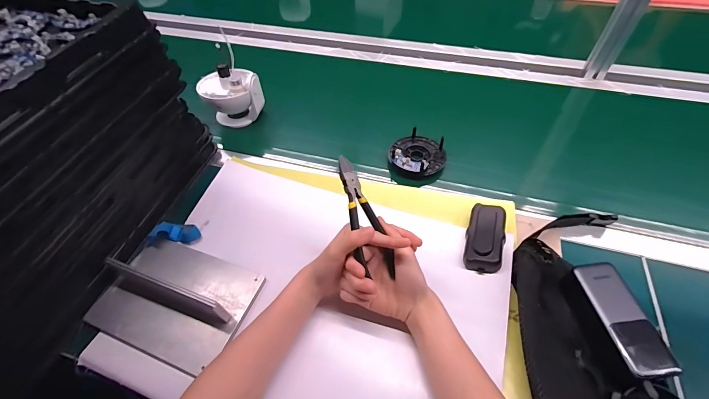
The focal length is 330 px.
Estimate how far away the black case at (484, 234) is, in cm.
48.0
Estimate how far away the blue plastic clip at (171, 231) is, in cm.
50.5
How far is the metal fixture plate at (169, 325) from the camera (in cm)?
43.5
